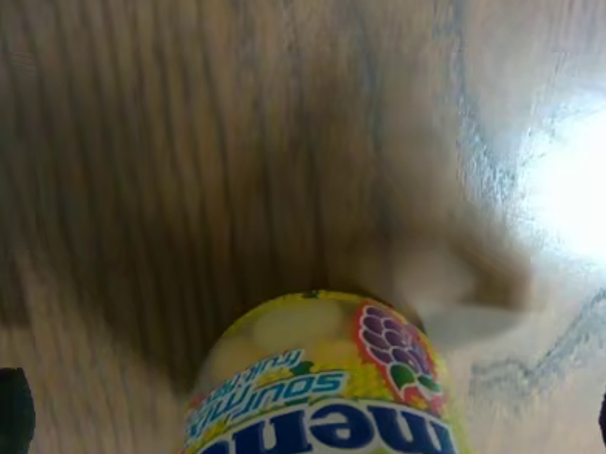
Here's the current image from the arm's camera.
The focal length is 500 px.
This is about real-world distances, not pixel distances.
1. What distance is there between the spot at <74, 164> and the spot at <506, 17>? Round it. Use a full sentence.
Measured point to point, the spot at <74, 164> and the spot at <506, 17> are 3 inches apart.
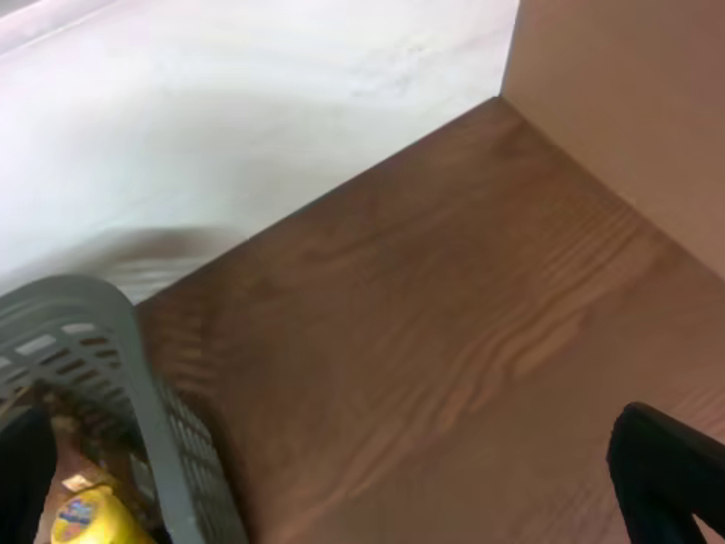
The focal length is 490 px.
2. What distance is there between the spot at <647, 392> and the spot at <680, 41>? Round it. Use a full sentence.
Measured point to point, the spot at <647, 392> and the spot at <680, 41> are 14 inches apart.
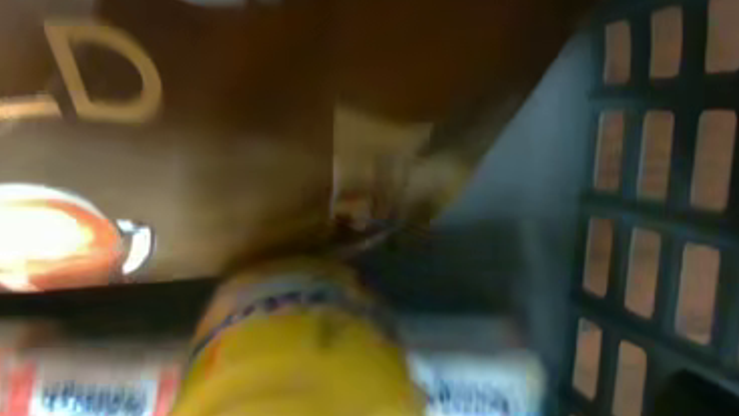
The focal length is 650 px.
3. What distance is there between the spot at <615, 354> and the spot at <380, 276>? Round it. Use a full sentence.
Measured point to point, the spot at <615, 354> and the spot at <380, 276> are 3 inches apart.
